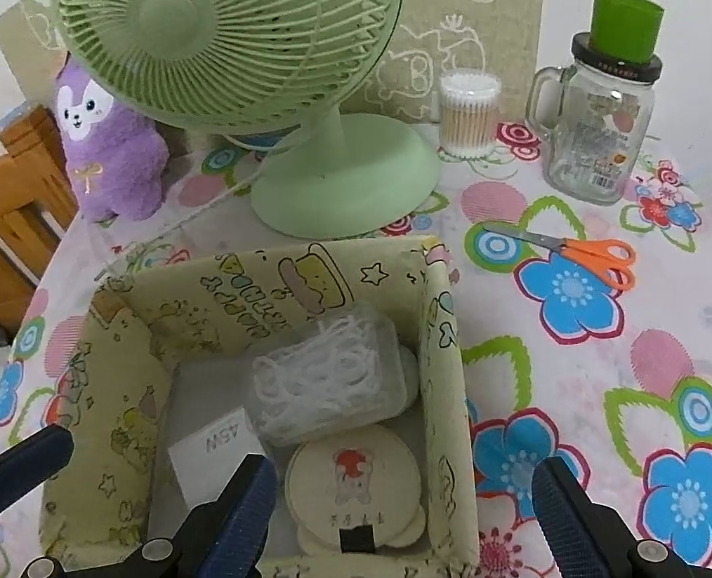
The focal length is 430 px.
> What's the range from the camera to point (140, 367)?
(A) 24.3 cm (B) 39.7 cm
A
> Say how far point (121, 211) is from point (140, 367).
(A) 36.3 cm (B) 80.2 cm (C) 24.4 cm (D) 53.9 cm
C
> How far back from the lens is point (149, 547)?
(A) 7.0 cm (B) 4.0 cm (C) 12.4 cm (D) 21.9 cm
A
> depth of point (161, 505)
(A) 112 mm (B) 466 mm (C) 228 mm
C
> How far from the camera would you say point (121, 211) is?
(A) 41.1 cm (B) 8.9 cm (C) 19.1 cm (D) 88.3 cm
A
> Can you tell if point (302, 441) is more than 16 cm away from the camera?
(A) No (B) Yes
B
